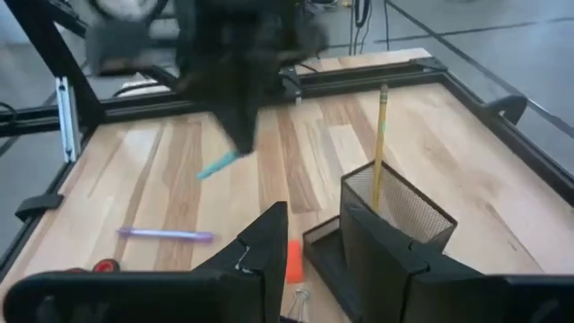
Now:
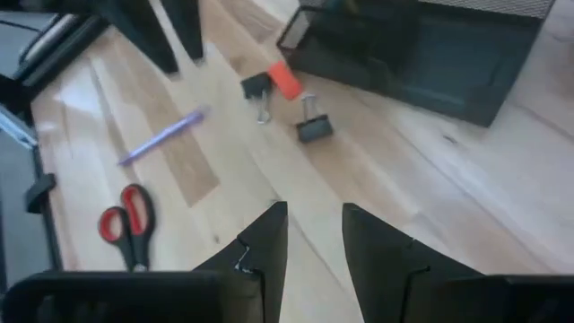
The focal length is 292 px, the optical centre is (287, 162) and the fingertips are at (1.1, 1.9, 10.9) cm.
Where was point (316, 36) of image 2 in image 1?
[338, 238]
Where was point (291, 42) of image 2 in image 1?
[314, 236]
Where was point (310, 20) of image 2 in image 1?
[340, 225]
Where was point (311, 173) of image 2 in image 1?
out of view
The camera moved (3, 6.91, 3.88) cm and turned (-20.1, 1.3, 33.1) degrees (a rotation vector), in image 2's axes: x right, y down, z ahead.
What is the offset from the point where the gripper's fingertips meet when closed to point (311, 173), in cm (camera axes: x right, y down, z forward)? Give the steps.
In image 1: out of view, so can't triangulate
Depth by eye ~ 27.6 cm
Right of the camera = (x - centre x) * depth / focal length = (311 - 287) * 27.6 / 292 = 2.3 cm
Down from the camera = (y - centre y) * depth / focal length = (173 - 162) * 27.6 / 292 = 1.0 cm
From the fingertips = (right, down, depth) - fingertips = (2.3, 1.0, 27.6) - (1.1, 1.9, 10.9) = (1.2, -0.9, 16.7) cm
Between the fingers? no
